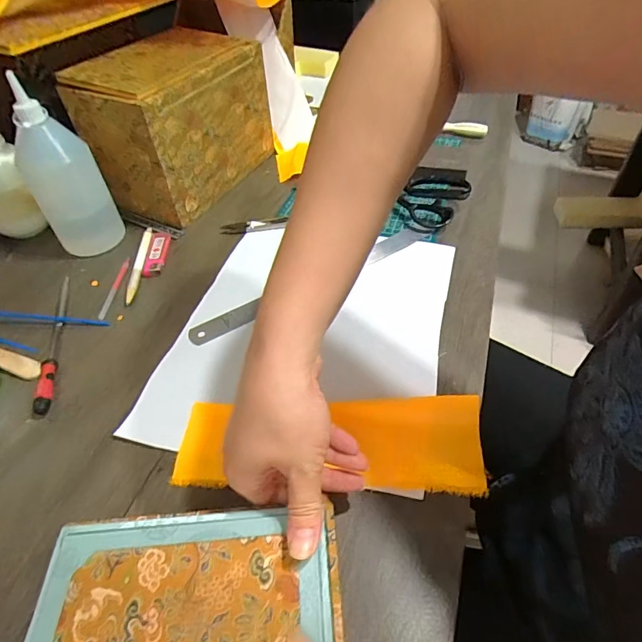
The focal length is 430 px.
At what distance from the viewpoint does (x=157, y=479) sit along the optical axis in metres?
0.354

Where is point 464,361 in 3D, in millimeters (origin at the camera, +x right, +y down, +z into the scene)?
(140, 40, 417)

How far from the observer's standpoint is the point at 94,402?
402mm

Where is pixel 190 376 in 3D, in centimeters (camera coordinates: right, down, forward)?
(-12.7, 5.4, 42.2)

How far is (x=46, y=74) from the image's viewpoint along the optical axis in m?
0.530

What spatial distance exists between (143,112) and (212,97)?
4.56 inches

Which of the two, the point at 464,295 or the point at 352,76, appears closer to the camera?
the point at 352,76

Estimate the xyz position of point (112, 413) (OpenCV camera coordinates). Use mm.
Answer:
(-188, 84, 395)

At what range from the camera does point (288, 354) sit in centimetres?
24.0

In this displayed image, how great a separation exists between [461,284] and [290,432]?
31.4cm

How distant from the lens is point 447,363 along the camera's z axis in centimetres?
41.5

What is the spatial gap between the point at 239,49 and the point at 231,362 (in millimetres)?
431

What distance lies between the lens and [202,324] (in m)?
0.466

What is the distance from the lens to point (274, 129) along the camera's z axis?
2.305 ft

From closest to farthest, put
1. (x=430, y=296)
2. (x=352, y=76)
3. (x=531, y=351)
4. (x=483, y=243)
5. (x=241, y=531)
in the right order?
1. (x=352, y=76)
2. (x=241, y=531)
3. (x=430, y=296)
4. (x=483, y=243)
5. (x=531, y=351)

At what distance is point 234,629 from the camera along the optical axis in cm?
23.7

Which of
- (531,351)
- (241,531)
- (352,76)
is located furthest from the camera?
(531,351)

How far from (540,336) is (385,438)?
3.945ft

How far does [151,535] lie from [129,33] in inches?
25.23

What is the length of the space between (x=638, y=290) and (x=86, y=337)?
1.205 metres

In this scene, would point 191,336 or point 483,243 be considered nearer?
point 191,336

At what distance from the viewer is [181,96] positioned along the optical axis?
0.515 metres

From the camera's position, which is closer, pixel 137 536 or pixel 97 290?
pixel 137 536
